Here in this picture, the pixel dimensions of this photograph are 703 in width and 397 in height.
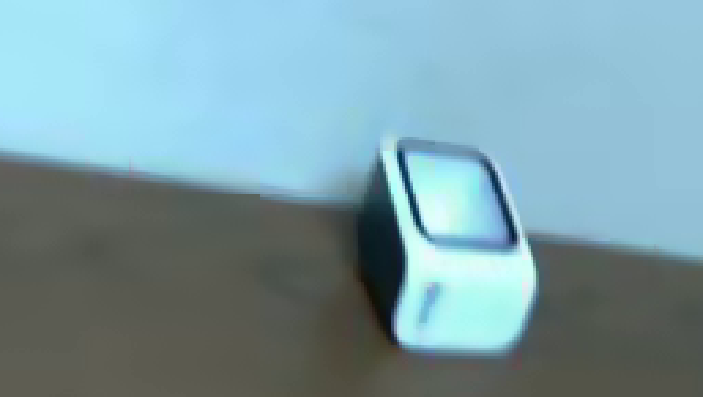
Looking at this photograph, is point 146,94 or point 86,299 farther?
point 146,94

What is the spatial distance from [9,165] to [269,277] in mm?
188

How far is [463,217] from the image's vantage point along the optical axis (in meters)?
0.551

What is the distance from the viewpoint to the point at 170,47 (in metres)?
0.573

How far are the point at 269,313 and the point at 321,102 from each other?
0.168 m

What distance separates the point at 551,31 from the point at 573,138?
0.091 meters

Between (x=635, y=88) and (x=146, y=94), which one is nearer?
(x=146, y=94)

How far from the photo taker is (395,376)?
20.06 inches

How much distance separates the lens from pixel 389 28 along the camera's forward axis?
60.4cm

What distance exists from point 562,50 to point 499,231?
0.163 m

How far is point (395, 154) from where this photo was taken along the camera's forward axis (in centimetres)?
56.0

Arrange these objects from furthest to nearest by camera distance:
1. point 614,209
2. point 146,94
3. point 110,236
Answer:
point 614,209 → point 146,94 → point 110,236

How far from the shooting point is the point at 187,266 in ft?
1.766

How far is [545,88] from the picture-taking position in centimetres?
65.7

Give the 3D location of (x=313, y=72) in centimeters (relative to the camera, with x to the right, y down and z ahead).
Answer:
(-2.7, -8.4, 60.7)

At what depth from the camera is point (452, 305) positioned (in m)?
0.524

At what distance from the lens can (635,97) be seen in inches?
26.80

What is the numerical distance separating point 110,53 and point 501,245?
0.274 meters

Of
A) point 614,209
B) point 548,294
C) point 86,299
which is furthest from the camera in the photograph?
point 614,209

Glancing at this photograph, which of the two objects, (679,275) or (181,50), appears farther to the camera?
(679,275)

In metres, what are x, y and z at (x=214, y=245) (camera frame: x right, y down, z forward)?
(-0.089, 0.030, 0.565)

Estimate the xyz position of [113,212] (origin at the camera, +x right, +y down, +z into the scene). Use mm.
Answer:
(-154, 9, 564)

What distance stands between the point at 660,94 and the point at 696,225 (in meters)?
0.136
